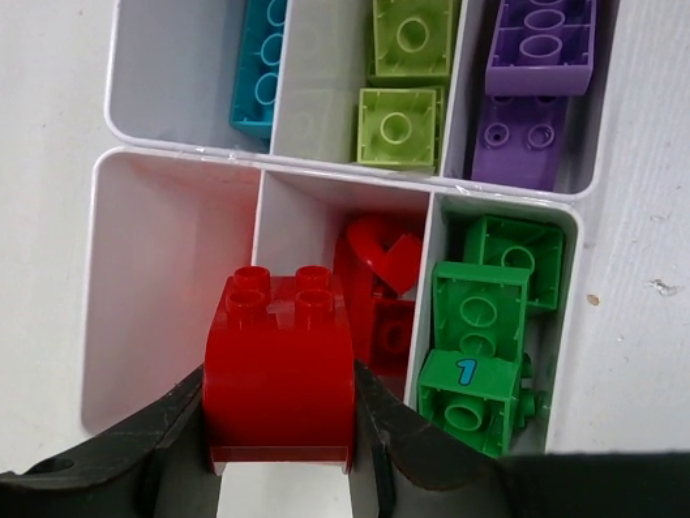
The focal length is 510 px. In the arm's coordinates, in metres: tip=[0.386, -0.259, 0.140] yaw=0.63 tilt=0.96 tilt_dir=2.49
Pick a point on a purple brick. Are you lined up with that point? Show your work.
Purple brick: pixel (544, 33)
Where the gripper would land, going straight down: (383, 347)
Error right in the image ~ 0.075 m
Error up in the image ~ 0.113 m
Image right, in the arm's axes = (cos(yaw), sin(yaw)) = (cos(0.63), sin(0.63)) = (0.808, 0.589)
Image up, in the arm's axes = (-sin(yaw), cos(yaw)) = (-0.589, 0.808)
Move = error right * image right + error up * image up = 0.075 * (0.808, 0.589) + 0.113 * (-0.589, 0.808) = (-0.006, 0.135) m
Goal = tip + move = (0.386, -0.259) + (-0.006, 0.135) = (0.380, -0.124) m
Length of the move = sqrt((-0.006)**2 + 0.135**2) = 0.135 m
Lined up (within 0.02 m)? 0.135 >= 0.02, so no
